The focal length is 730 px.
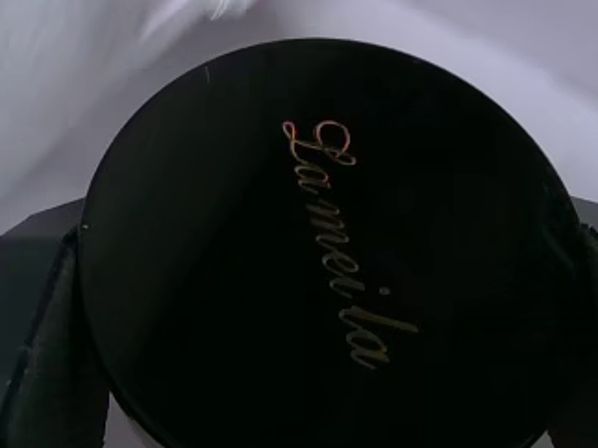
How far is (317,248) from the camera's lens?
77 mm

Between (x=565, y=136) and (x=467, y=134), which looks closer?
(x=467, y=134)

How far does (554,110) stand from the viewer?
6.69 inches

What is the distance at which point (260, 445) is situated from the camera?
2.71 inches

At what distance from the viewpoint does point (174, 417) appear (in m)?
0.068

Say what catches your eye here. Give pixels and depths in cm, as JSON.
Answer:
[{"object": "black compact", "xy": [330, 271], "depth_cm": 7.6}]

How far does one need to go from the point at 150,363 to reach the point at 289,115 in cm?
3.1

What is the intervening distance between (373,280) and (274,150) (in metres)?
0.018

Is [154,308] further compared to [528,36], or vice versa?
[528,36]

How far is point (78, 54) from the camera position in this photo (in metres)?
0.095

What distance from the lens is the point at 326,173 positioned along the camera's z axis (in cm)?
8.0

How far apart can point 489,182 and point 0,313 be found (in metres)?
0.052

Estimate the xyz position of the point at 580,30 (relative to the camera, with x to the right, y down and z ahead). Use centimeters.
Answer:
(6.0, -4.2, 15.9)

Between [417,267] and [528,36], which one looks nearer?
[417,267]

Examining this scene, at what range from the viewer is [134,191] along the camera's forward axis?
7.7cm

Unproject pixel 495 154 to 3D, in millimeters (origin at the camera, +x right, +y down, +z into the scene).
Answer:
(21, -8, 82)

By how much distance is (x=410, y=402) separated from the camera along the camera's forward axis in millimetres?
72
